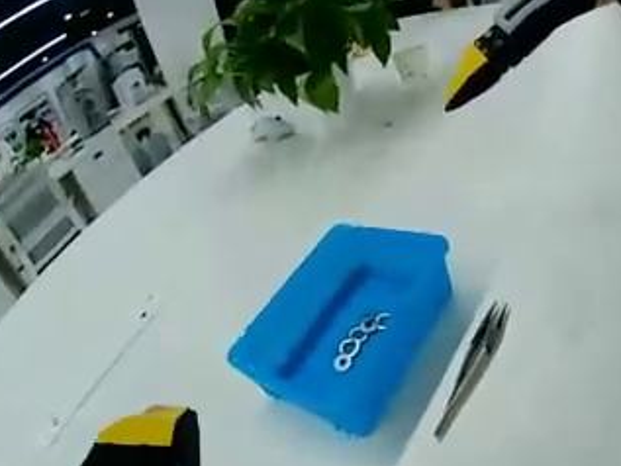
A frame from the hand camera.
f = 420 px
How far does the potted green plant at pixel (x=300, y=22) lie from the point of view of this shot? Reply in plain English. The camera sees the potted green plant at pixel (x=300, y=22) at a depth of 21.5 inches.
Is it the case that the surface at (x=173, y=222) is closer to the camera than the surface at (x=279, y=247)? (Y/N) N
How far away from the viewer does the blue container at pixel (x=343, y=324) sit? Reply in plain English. The distance from the camera to the blue container at pixel (x=343, y=324) comes out to 14.3 inches.
